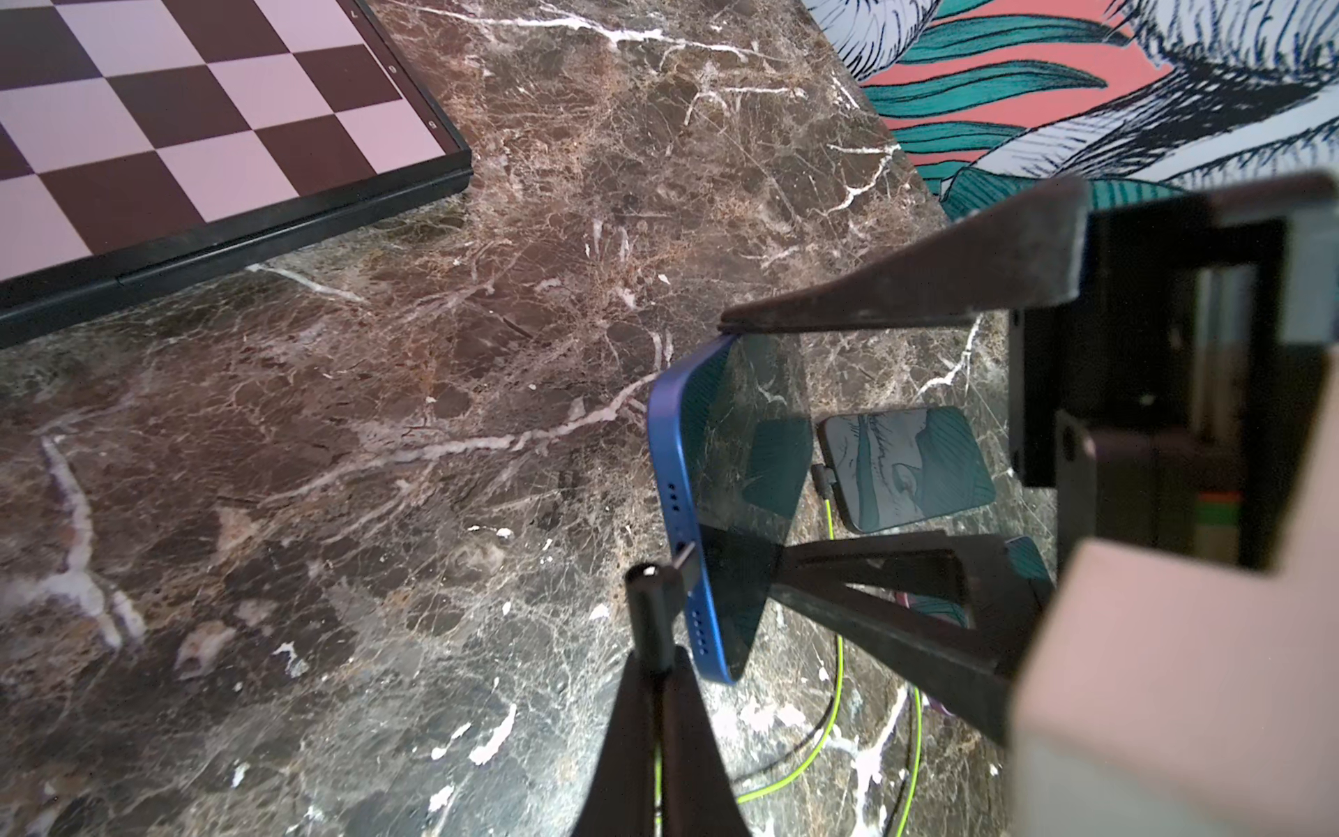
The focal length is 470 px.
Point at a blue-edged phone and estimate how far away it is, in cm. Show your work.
Pixel: (727, 411)
Opposite edges: (717, 338), (756, 631)
Apparent size = √((756 - 717)² + (631 - 338)²) = 296 px
Physical size ≈ 7.1 cm
Distance from the camera = focal length · physical size / apparent size = 470 · 7.1 / 296 = 11.3 cm
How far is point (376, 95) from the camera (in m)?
0.217
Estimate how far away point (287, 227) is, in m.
0.194
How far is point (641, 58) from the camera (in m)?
0.356
